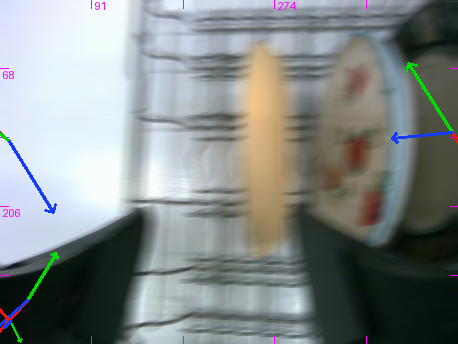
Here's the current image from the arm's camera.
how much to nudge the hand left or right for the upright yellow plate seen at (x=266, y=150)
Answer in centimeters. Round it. Right 3 centimetres.
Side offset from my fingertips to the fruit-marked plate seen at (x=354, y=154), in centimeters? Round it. Right 12 centimetres.
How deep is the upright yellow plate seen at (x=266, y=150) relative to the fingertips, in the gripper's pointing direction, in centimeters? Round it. 5 centimetres.
